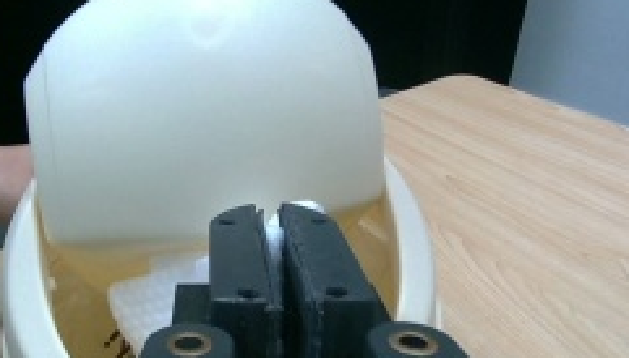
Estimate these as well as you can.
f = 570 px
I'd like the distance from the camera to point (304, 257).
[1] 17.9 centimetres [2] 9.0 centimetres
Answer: 2
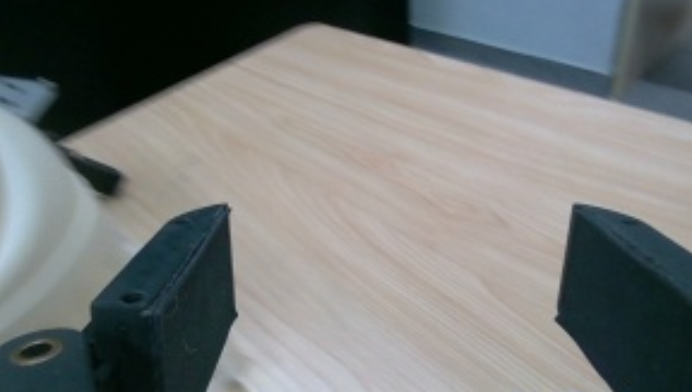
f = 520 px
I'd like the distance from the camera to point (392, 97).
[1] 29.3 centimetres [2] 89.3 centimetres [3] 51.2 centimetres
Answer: 3
